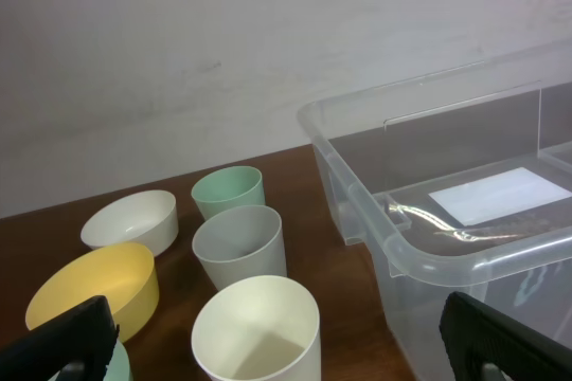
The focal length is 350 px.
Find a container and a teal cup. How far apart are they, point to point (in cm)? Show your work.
Container: pixel (112, 273), depth ≈ 38.4 cm
Teal cup: pixel (230, 188), depth ≈ 40.0 cm
Difference in the image plane ≈ 16.1 cm
Depth difference = 40.0 - 38.4 = 1.6 cm
Distance = √(difference in the image plane² + depth difference²) = √(16.1² + 1.6²) = 16.2 cm
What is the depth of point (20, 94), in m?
0.54
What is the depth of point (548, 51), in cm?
37.4
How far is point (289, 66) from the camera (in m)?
0.56
